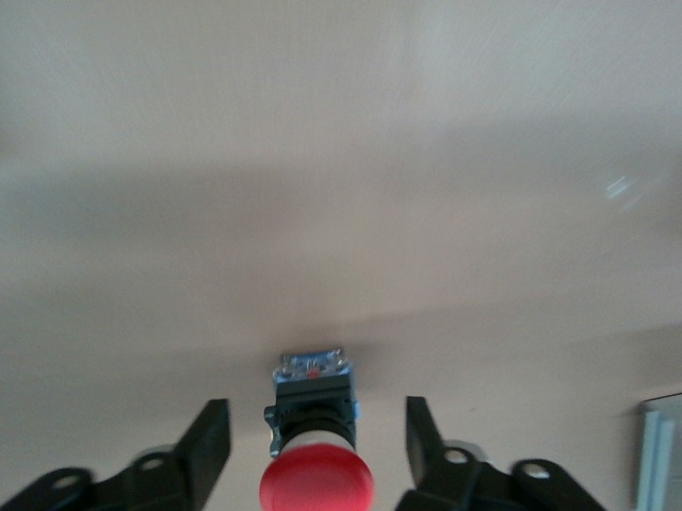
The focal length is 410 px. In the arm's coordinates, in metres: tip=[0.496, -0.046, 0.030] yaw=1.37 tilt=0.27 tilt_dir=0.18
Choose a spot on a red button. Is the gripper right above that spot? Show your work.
Red button: at (317, 483)
Spot straight below the gripper: (318, 416)
Gap right in the picture ≈ -0.003 m
Gap up in the picture ≈ -0.007 m
Picture right, in the arm's axes = (cos(yaw), sin(yaw)) = (cos(1.37), sin(1.37)) = (0.199, 0.980)
Picture up, in the arm's axes = (-sin(yaw), cos(yaw)) = (-0.980, 0.199)
Move = gap right * picture right + gap up * picture up = -0.003 * (0.199, 0.980) + (-0.007) * (-0.980, 0.199) = (0.006, -0.004) m
Goal = tip + move = (0.496, -0.046) + (0.006, -0.004) = (0.502, -0.050) m
Distance to move = sqrt(0.006^2 + (-0.004)^2) = 0.007 m
Lined up (within 0.02 m)? 0.007 < 0.02, so yes
